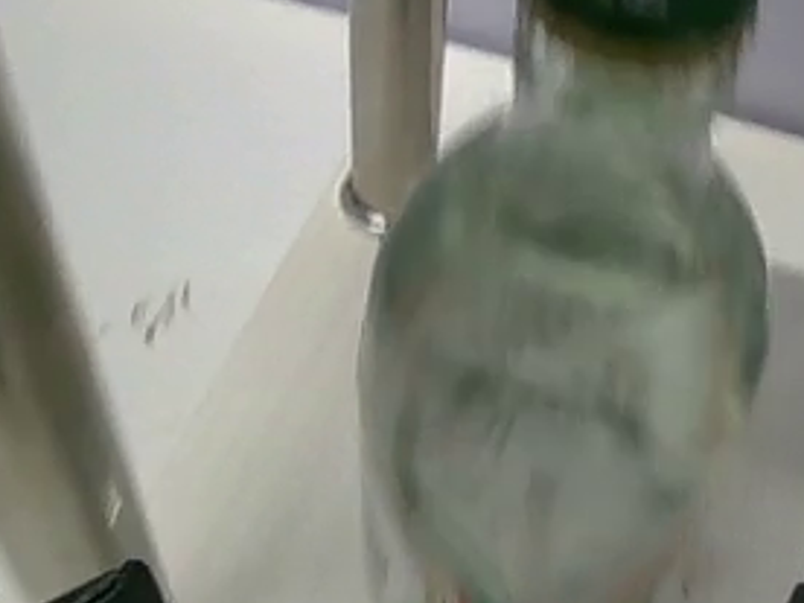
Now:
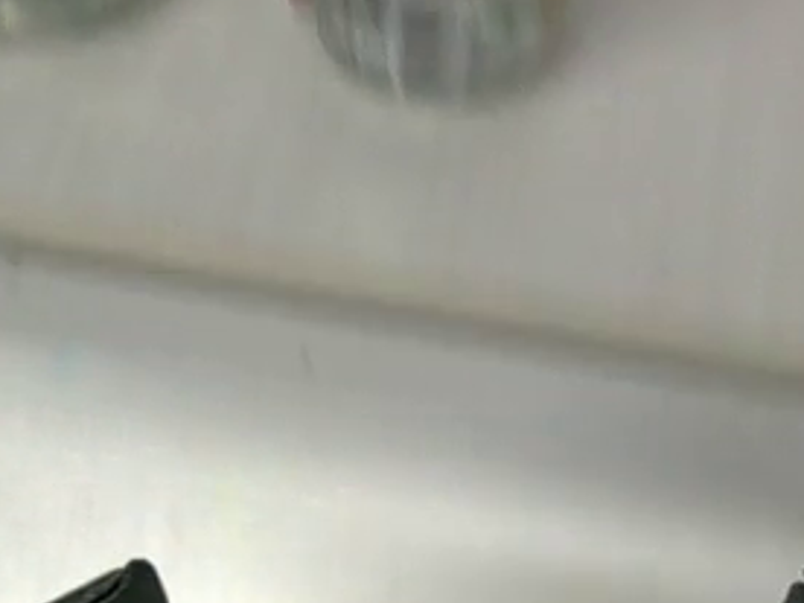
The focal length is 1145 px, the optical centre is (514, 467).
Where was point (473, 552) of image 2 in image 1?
out of view
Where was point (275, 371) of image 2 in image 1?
out of view
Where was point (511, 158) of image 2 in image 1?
out of view
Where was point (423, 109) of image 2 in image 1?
out of view
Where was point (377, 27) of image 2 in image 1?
out of view
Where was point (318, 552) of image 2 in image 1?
out of view
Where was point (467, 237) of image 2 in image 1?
out of view
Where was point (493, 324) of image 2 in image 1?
out of view
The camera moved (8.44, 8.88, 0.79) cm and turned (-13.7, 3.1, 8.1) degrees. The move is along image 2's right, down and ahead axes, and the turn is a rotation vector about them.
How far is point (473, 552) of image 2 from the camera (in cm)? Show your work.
Same point in image 1: out of view, so can't triangulate
Depth ≈ 28.8 cm
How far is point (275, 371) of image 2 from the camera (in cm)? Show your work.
Same point in image 1: out of view, so can't triangulate
Depth ≈ 29.9 cm
